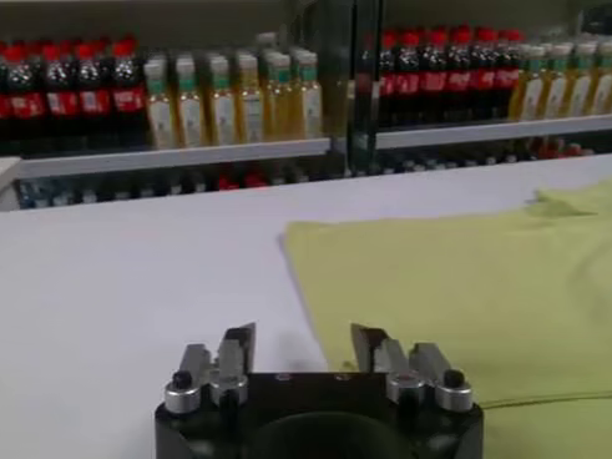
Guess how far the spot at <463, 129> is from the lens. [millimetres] Estimated at 1114 millimetres.
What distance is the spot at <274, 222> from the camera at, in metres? 0.43 metres from the camera.
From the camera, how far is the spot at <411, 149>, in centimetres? It's about 134 centimetres away.
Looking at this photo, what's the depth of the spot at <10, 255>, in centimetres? Its depth is about 37 centimetres.
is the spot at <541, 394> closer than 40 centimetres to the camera yep
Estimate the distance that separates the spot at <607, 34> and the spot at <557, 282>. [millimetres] Best guess: 1526 millimetres.
